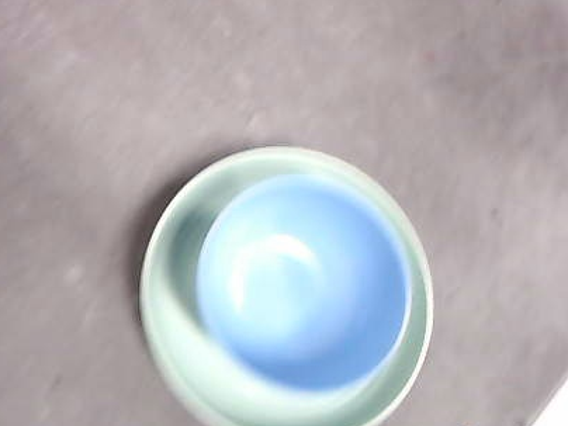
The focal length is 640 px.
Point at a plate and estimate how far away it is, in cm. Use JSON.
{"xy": [176, 256], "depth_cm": 41.8}
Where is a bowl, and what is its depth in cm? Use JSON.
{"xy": [301, 281], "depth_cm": 44.2}
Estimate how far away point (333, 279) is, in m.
0.438
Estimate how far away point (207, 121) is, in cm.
44.9
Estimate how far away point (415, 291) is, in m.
0.447
